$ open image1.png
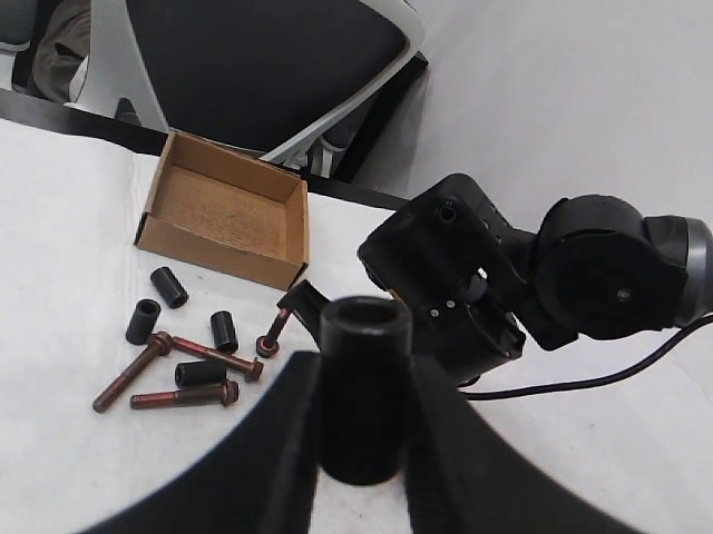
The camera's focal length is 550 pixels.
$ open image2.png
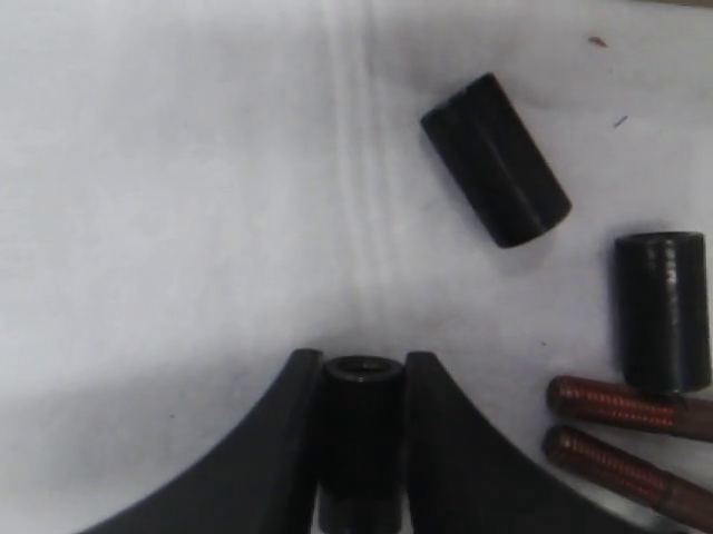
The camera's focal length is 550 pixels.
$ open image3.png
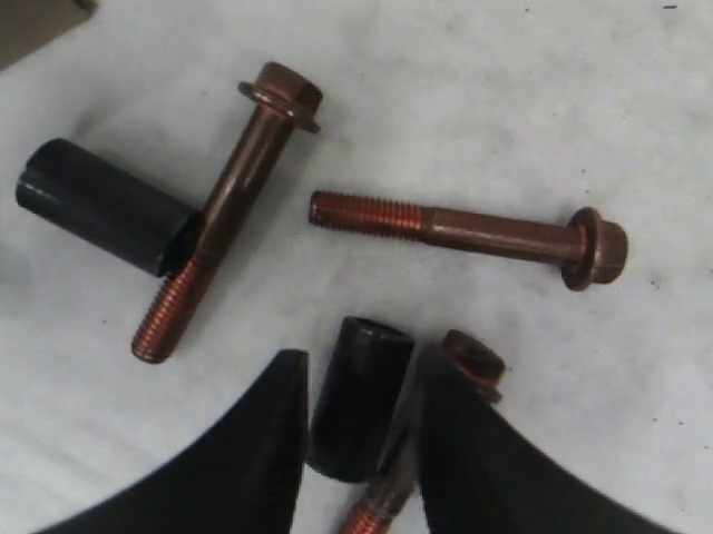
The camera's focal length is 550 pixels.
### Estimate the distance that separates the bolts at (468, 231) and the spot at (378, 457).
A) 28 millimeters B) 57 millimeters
B)

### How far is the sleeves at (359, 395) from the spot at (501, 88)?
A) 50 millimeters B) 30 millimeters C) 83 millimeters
C)

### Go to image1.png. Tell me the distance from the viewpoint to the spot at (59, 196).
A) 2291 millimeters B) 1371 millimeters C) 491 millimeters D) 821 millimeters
C)

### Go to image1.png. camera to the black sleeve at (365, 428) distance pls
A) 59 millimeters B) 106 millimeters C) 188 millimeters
B)

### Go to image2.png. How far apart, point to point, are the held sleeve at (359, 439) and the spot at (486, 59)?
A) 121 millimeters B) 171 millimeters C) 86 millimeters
C)

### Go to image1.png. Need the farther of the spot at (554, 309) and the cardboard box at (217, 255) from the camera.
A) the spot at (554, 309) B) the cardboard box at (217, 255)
B)

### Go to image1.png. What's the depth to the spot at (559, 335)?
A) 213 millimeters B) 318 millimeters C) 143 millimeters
B)

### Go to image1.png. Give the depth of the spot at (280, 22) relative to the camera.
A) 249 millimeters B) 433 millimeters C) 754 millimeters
C)

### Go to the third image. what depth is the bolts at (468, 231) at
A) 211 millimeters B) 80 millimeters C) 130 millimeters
C)

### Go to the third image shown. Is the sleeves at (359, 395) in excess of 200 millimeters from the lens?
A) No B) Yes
A)

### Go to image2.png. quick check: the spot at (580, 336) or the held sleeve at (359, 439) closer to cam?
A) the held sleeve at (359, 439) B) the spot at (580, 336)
A)

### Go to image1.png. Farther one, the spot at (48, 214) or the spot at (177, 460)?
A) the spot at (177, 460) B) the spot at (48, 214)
B)

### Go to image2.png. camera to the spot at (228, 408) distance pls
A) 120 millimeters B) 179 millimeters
A)

